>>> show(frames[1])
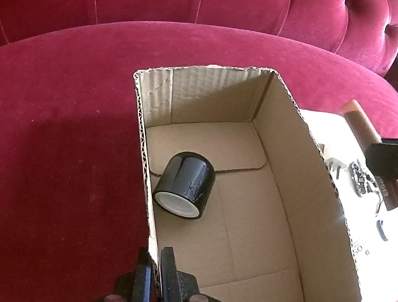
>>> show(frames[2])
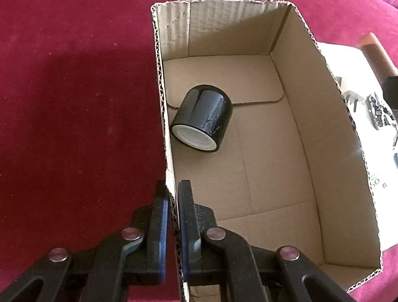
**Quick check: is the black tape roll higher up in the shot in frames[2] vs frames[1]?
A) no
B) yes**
B

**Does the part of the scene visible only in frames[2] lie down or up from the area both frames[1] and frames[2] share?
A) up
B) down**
B

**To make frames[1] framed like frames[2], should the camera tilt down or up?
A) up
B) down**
B

